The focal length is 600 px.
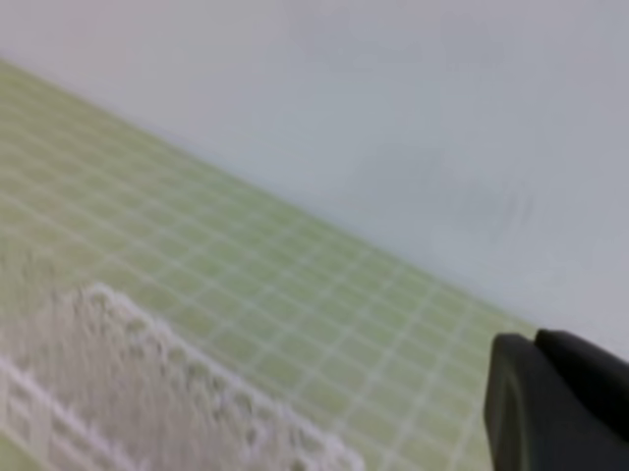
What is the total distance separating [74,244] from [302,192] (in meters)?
0.31

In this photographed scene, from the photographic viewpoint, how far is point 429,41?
652mm

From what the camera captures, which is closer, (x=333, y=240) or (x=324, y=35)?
(x=324, y=35)

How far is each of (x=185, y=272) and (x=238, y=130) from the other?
0.27 m

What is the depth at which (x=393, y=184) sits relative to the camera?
0.73 meters

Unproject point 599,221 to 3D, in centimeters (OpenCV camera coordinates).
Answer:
(31.5, -3.4, 64.3)

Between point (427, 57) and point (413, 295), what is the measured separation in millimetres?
269

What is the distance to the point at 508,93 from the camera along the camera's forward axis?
634 millimetres

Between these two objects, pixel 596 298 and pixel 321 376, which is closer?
pixel 321 376

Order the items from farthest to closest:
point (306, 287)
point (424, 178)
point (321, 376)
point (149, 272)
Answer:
point (424, 178), point (306, 287), point (149, 272), point (321, 376)

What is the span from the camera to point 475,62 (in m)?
0.64

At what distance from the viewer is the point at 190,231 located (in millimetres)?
689

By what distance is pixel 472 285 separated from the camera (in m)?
0.74

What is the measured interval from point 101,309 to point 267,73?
1.245ft

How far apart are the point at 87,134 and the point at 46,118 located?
65mm

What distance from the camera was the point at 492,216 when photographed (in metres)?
0.69

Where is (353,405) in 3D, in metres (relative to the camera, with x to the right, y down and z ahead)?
(0.043, 0.134, 0.524)

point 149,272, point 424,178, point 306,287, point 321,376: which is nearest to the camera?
point 321,376

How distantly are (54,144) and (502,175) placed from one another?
552 mm

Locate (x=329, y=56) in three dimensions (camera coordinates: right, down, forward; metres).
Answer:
(0.031, -0.233, 0.711)

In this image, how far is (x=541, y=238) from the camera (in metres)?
0.68

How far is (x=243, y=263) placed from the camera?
66.4 centimetres
